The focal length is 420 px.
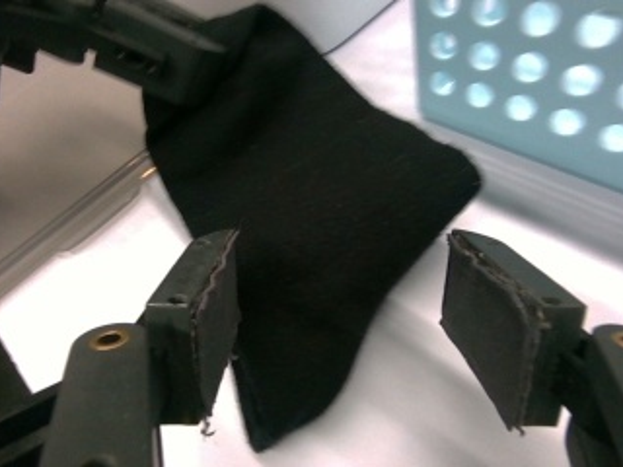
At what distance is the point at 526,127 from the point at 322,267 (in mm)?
87

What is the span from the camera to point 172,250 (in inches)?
6.43

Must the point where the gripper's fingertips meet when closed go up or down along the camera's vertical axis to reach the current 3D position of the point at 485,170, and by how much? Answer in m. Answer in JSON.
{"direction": "up", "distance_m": 0.030}

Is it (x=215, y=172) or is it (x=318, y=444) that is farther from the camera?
(x=215, y=172)

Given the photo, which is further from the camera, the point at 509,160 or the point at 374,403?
the point at 509,160

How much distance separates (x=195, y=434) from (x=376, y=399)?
0.052m

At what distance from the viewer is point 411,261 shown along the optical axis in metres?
0.125

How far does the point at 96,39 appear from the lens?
13.1 centimetres

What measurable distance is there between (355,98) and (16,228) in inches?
6.32

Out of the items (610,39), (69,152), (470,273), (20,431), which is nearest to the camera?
(20,431)

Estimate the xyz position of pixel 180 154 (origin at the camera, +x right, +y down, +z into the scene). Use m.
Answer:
(-0.055, -0.033, 0.174)

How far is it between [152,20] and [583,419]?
0.497 ft

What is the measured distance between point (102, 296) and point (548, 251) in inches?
6.11

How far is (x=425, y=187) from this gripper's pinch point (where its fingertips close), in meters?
0.053

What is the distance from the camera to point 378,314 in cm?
12.3

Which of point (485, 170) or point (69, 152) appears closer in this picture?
point (485, 170)

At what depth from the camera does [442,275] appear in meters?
0.134

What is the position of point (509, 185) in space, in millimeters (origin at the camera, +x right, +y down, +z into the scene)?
(70, -17, 151)

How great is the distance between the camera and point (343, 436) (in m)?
0.112

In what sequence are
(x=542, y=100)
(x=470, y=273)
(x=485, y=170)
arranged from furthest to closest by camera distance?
(x=485, y=170)
(x=542, y=100)
(x=470, y=273)

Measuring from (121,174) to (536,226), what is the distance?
0.558 feet

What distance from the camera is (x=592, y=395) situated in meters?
0.061

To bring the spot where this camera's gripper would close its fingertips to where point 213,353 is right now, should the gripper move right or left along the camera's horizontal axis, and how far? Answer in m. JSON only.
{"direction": "left", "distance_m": 0.025}

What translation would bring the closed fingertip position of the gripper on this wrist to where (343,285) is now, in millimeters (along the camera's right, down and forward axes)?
(2, 8, 9)

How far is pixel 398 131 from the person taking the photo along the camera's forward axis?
16.8cm

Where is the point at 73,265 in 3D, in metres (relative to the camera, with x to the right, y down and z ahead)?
(-0.096, 0.013, 0.168)

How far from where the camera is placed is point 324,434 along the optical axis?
0.114 metres
